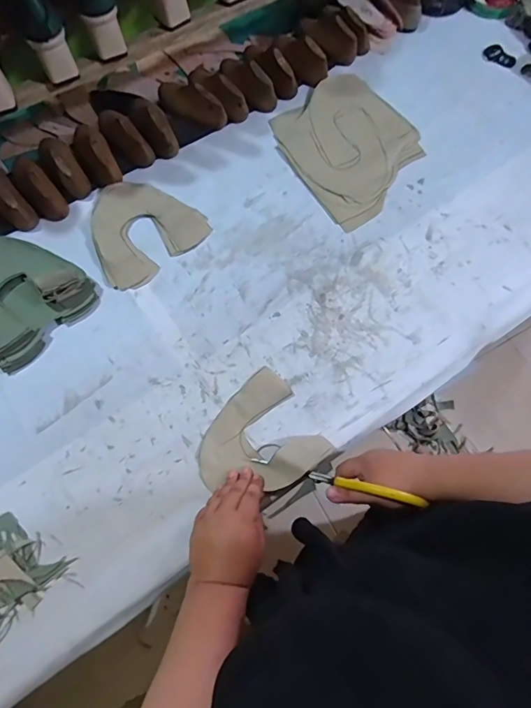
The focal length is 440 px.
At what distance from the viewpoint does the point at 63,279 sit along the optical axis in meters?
0.615

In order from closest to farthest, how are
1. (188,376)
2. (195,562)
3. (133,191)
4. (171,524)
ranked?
1. (195,562)
2. (171,524)
3. (188,376)
4. (133,191)

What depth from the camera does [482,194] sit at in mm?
703

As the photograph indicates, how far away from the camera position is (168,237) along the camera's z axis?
27.31 inches

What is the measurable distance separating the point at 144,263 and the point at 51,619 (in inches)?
19.00

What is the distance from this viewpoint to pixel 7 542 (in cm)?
54.2

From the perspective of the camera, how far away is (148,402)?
60.5cm

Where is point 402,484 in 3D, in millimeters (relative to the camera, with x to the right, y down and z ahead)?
(156, 148, 498)

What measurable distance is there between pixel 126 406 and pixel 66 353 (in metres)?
0.122

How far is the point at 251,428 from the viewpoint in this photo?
589 mm

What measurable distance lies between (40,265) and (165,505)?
15.48 inches

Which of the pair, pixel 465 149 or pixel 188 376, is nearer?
pixel 188 376

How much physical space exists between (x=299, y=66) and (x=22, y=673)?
0.972 metres

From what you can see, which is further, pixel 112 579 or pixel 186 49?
pixel 186 49

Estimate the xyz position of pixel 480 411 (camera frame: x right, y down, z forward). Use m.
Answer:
(0.683, 0.183, 1.394)

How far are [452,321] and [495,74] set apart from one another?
52.4 centimetres

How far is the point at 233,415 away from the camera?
0.594 metres

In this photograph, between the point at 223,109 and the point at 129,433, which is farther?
the point at 223,109

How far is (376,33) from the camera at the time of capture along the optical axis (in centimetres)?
83.4

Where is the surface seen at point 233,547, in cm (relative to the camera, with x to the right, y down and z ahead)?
(-3.6, 21.1, 47.9)

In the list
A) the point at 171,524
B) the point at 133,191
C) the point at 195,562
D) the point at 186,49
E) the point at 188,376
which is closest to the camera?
the point at 195,562

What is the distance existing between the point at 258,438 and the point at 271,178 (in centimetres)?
43.9

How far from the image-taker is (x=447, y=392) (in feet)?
4.544
